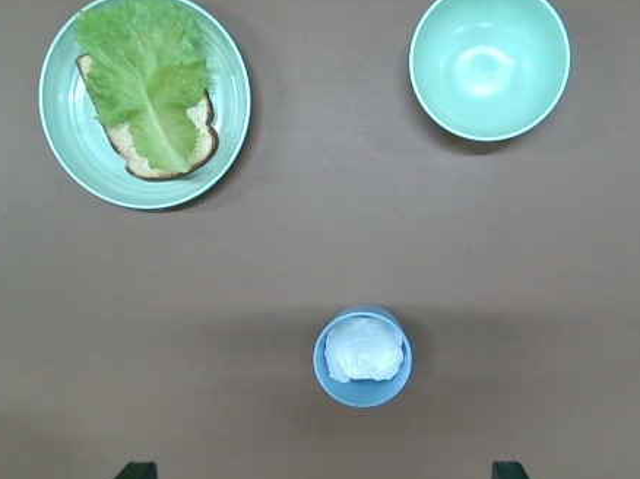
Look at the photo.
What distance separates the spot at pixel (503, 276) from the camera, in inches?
Approx. 20.9 in.
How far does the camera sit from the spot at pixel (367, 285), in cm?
Approx. 54.8 cm.
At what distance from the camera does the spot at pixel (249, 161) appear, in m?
Approx. 0.554 m.
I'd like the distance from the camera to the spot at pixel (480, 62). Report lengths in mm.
Approx. 511 mm.
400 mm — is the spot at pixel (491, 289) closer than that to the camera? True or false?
False.
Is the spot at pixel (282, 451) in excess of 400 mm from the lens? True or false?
True.
